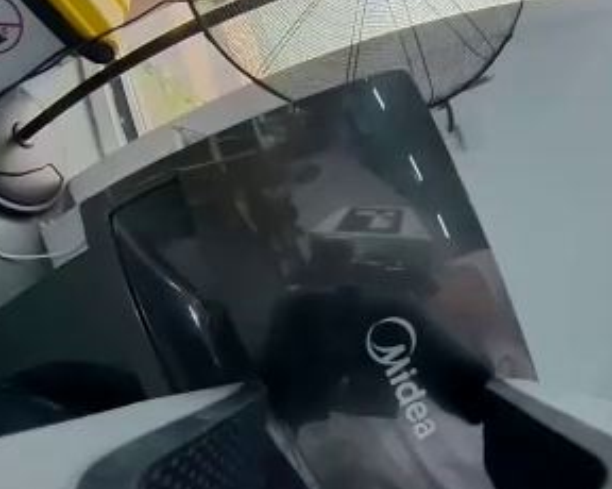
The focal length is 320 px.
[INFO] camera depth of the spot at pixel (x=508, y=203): 34.3 inches
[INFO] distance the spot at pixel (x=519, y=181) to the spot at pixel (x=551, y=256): 11.5 inches
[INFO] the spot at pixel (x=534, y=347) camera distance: 36.9 inches
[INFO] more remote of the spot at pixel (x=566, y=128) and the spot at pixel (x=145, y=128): the spot at pixel (x=145, y=128)
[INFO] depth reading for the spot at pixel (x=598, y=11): 27.7 inches
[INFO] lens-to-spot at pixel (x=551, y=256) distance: 34.6 inches
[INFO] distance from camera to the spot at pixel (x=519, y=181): 33.7 inches
